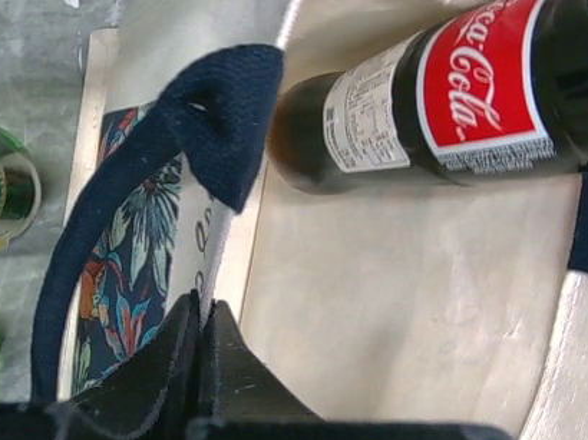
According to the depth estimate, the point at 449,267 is 28.3 cm from the camera.
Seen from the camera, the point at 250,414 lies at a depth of 7.4 cm.
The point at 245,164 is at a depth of 12.7 cm.
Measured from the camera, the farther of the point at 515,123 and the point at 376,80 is the point at 376,80.
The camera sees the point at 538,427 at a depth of 23.4 cm.
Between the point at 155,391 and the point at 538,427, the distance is 20.2 cm.
